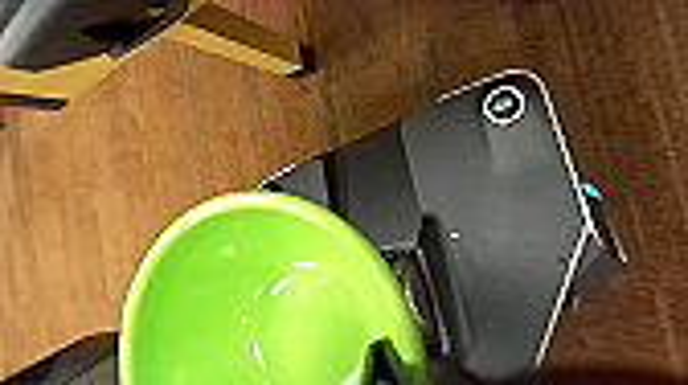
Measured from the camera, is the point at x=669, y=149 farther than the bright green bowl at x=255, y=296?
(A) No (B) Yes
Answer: (B)
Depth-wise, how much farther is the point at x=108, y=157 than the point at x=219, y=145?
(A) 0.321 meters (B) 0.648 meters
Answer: (B)
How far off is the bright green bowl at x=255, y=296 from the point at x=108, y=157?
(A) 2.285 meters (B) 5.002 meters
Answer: (A)
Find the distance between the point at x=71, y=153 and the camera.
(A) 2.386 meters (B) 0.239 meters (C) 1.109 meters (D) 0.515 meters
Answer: (A)
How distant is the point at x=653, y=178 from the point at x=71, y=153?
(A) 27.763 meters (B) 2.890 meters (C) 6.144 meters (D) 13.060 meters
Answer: (B)
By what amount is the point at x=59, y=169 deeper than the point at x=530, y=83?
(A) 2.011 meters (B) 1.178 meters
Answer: (A)
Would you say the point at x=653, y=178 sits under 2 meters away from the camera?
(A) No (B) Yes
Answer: (B)
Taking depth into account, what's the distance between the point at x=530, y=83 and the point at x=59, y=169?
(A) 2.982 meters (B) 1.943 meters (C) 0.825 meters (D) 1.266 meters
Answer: (A)
